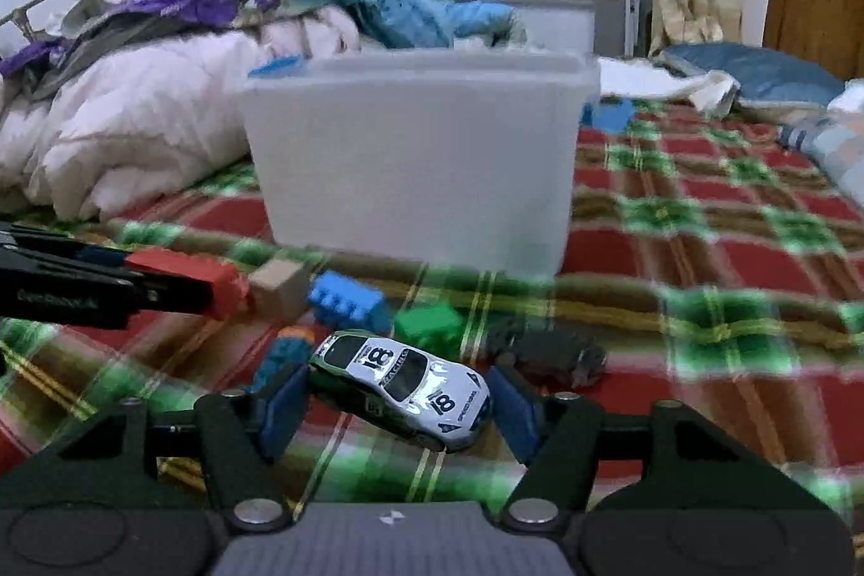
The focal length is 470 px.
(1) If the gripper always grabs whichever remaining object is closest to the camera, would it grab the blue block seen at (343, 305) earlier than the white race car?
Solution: No.
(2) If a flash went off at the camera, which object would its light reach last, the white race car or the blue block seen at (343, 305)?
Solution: The blue block.
